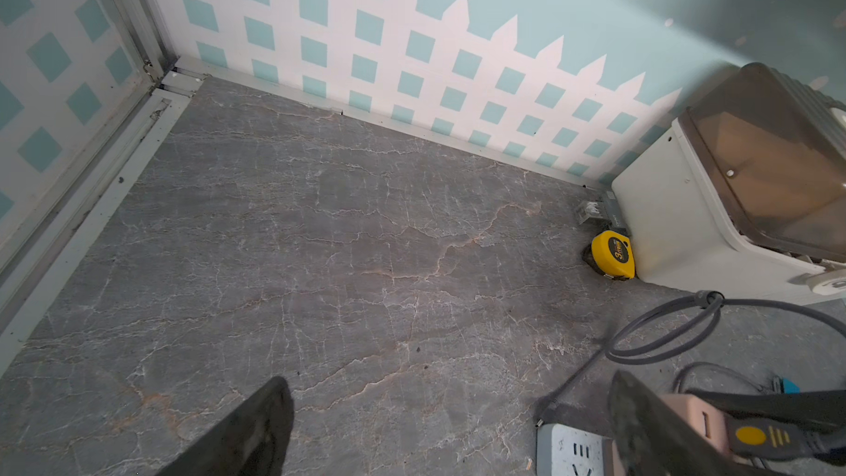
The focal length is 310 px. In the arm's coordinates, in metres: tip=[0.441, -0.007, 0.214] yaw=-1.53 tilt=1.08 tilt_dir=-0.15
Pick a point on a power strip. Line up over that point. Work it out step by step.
Power strip: pixel (568, 447)
Spot straight below the gripper: (363, 422)
Error right in the picture ≈ 0.173 m
Error up in the picture ≈ -0.017 m
Picture right, in the arm's axes = (cos(yaw), sin(yaw)) = (cos(-1.53), sin(-1.53)) = (0.041, -0.999)
Picture up, in the arm's axes = (-sin(yaw), cos(yaw)) = (0.999, 0.041)
Move = error right × picture right + error up × picture up = 0.173 × (0.041, -0.999) + (-0.017) × (0.999, 0.041) = (-0.010, -0.174) m
Goal = tip + move = (0.441, -0.007) + (-0.010, -0.174) = (0.431, -0.181) m
Distance to move = √((-0.010)² + (-0.174)²) = 0.174 m
Lined up before moving (within 0.02 m)? 0.174 ≥ 0.02, so no
